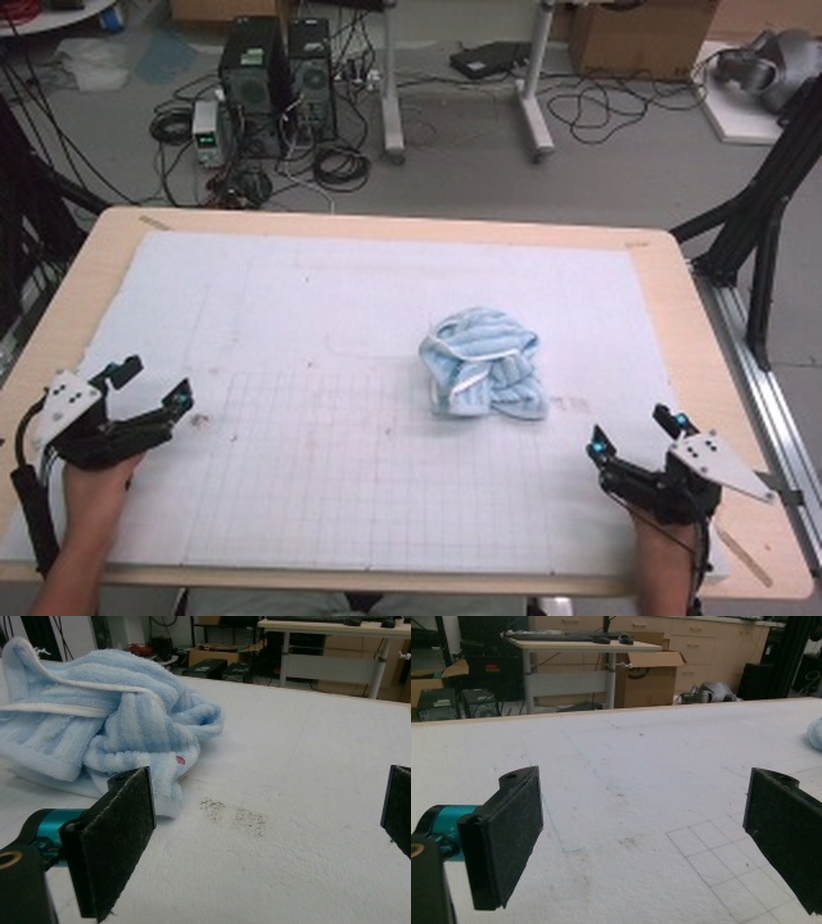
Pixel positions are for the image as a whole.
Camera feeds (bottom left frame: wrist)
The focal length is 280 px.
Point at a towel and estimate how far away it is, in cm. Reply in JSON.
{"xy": [87, 725], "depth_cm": 19.9}
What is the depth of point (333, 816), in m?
0.190
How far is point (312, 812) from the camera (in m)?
0.193
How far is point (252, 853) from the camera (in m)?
0.162
